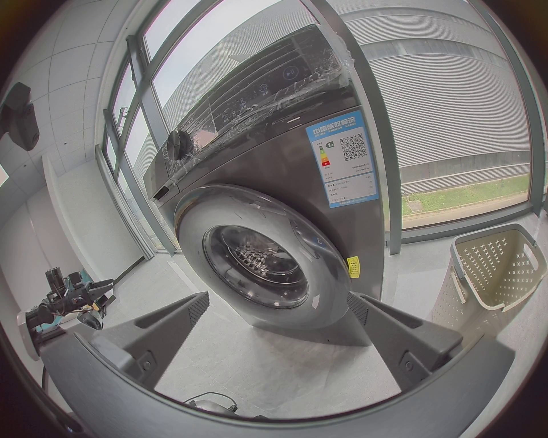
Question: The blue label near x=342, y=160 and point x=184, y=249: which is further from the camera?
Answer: point x=184, y=249

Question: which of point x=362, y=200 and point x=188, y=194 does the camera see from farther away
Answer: point x=188, y=194

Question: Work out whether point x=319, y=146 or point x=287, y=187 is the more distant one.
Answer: point x=287, y=187

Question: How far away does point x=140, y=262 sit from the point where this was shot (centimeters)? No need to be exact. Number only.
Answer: 268

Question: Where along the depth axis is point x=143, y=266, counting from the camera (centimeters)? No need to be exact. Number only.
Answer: 234

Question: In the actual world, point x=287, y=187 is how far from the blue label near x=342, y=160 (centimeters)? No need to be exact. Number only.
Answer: 8

